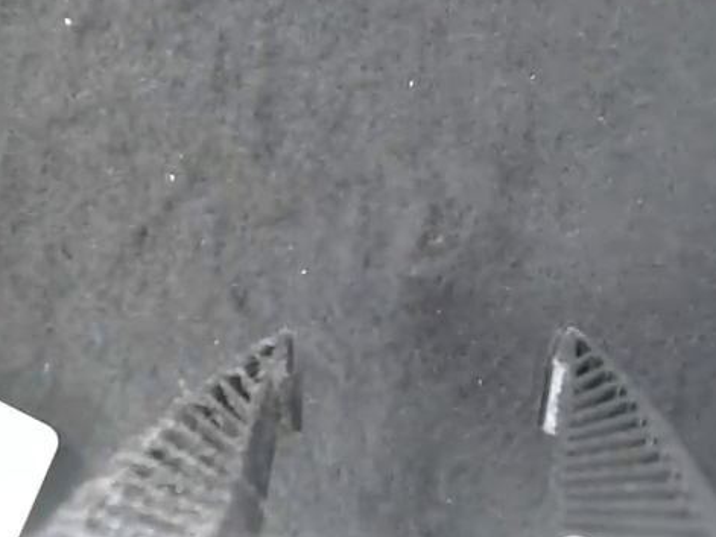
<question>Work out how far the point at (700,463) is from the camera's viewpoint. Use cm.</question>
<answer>approx. 14.1 centimeters</answer>
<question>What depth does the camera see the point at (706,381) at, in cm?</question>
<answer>approx. 14.2 centimeters</answer>
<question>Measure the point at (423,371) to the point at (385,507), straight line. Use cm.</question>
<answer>approx. 3.0 centimeters</answer>
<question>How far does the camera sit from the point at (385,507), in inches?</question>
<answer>approx. 5.9 inches</answer>
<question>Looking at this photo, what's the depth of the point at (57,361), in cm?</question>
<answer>approx. 16.2 centimeters</answer>
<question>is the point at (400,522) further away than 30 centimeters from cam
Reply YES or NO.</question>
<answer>NO</answer>
